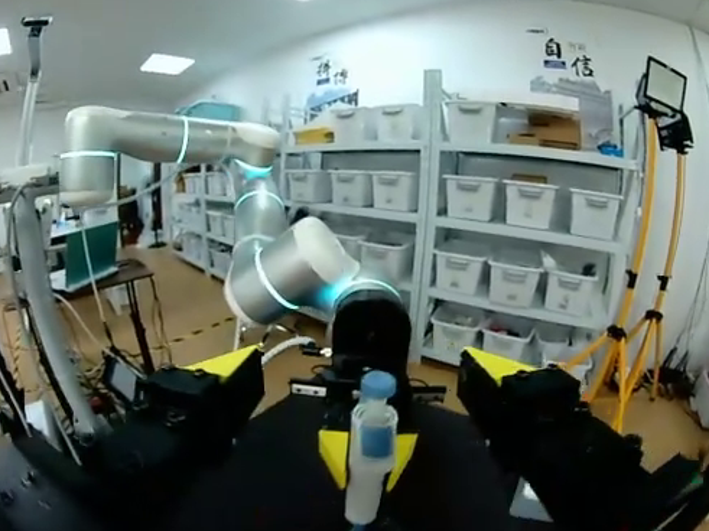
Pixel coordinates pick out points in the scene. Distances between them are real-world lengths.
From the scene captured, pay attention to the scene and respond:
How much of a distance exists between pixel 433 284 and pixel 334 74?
203.0cm

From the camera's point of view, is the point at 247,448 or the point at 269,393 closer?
the point at 247,448

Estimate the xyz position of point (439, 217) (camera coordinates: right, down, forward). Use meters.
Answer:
(0.466, -0.262, 1.611)

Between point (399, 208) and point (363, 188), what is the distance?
27.7 centimetres

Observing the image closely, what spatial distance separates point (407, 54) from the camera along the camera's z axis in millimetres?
1934

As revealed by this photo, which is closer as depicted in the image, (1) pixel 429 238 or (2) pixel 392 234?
(1) pixel 429 238

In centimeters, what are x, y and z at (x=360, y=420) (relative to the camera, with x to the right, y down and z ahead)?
(0.2, 8.0, 14.2)

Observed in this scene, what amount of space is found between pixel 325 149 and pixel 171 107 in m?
4.54

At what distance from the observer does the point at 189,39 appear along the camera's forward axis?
2.19 m

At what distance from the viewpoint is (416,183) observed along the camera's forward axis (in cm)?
169.8

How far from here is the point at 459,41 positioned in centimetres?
168.0

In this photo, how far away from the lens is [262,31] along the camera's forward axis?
88.38 inches

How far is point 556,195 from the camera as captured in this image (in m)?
1.36

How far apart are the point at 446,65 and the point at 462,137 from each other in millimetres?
864

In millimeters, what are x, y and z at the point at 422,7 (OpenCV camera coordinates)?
(533, -2045, 1741)

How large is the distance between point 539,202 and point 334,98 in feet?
6.42

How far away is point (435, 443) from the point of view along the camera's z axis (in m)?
0.43

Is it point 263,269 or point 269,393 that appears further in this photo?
point 269,393

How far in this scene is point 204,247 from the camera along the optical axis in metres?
3.21

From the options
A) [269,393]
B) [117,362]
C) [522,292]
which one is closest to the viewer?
[117,362]

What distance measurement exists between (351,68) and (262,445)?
8.857 ft

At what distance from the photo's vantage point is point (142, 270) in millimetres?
1215

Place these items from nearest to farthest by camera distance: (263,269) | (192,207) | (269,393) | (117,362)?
(263,269) < (117,362) < (269,393) < (192,207)
